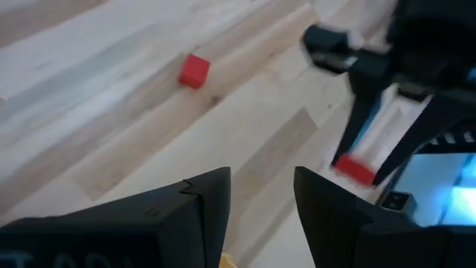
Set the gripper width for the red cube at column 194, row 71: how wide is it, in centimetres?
I'd put it at 3.1 cm.
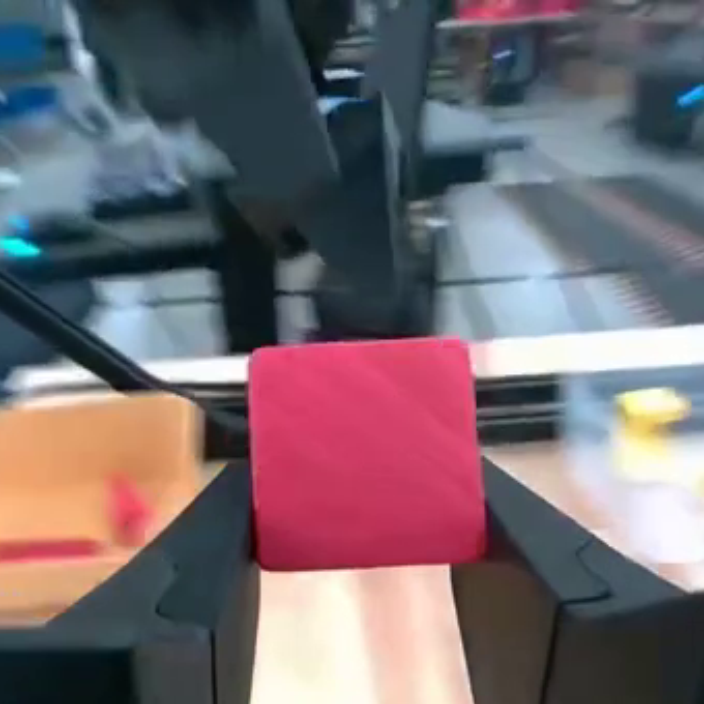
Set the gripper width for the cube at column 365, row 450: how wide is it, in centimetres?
I'd put it at 2.9 cm.
